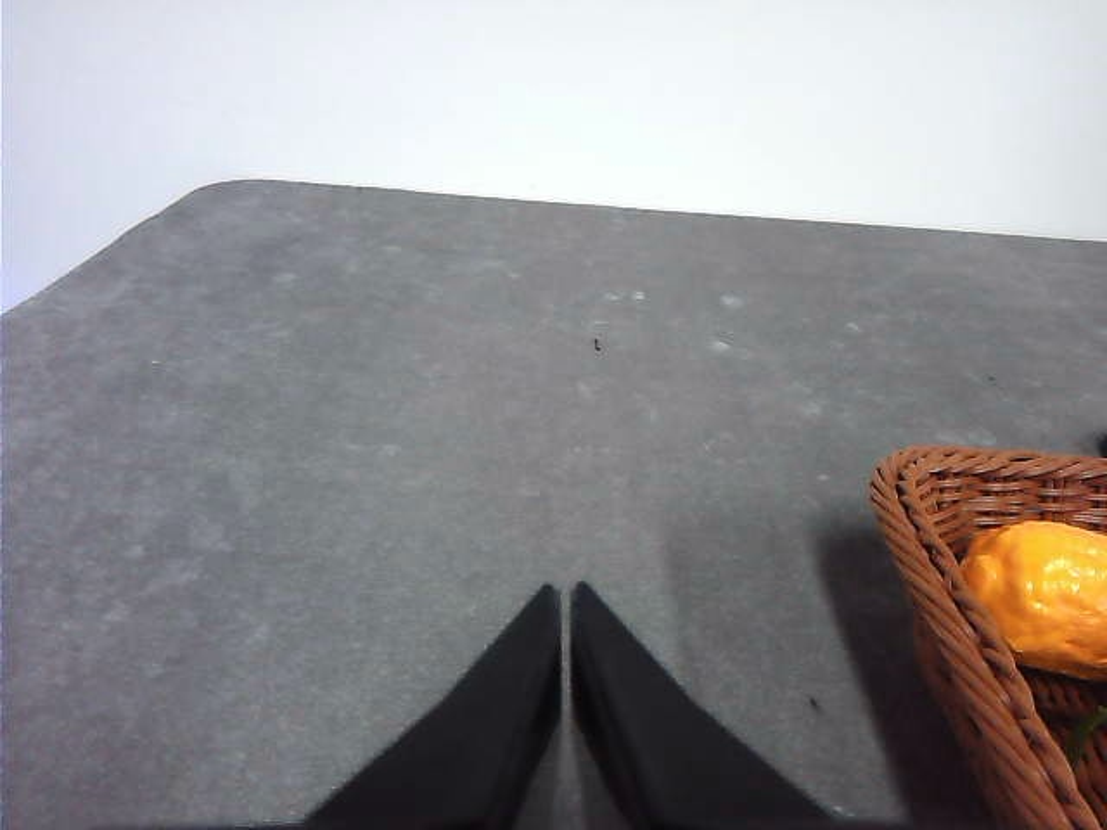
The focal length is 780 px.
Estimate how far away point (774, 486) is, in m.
0.374
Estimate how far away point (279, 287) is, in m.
0.525
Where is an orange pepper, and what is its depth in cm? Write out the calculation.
Location: (1035, 571)
Endpoints: (1034, 521), (1034, 666)
Size in pixels = 666 - 521 = 145 px
True size ~ 4.6 cm
Depth = focal length * true size / size in pixels = 780 * 4.6 / 145 = 24.7 cm
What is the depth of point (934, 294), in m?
0.599
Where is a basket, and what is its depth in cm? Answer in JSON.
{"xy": [1012, 716], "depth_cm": 18.8}
